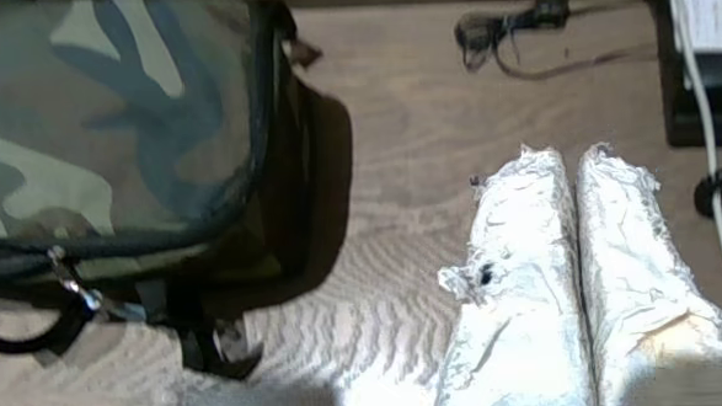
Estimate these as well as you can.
How far into the scene is the spot at x=305, y=303, counting from the camera, in centimeters? Just the number.
70.8
How far off is the spot at x=33, y=283 from the spot at x=305, y=303, in centimeters? Just the number.
20.8
If you measured straight from the spot at x=375, y=163 to the spot at x=407, y=12 with a ruler, what would you get, in centimeters? Just the number.
15.7
From where the camera is, is the spot at x=289, y=210 the more distant one compared to the spot at x=407, y=12? Answer yes or no.
No
How far does the spot at x=103, y=335 sit from the spot at x=238, y=335, in centimeters? Just the number.
11.8
Would the spot at x=375, y=163 be farther from the viewpoint than the spot at x=33, y=283? Answer yes or no.
Yes
